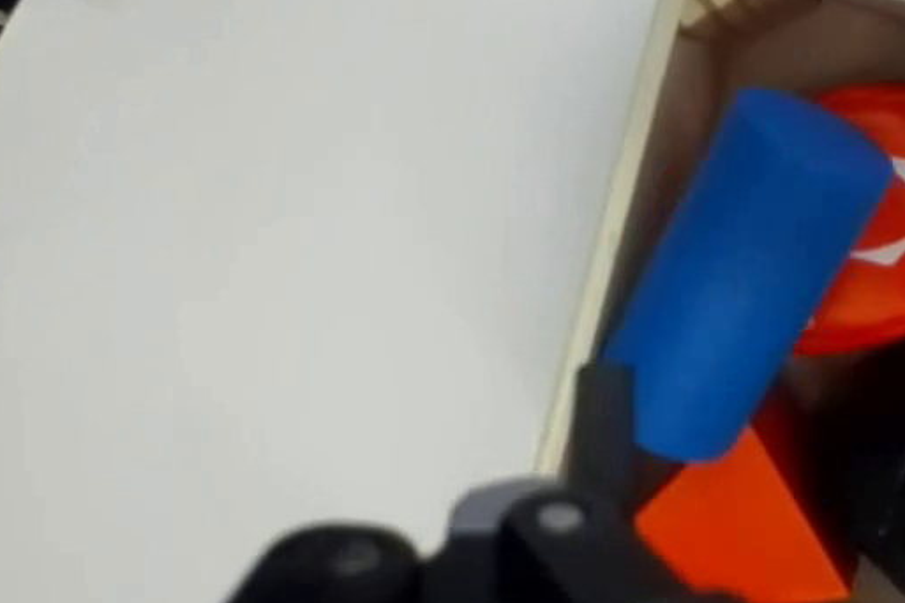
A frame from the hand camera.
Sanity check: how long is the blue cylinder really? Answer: 6.4 cm.
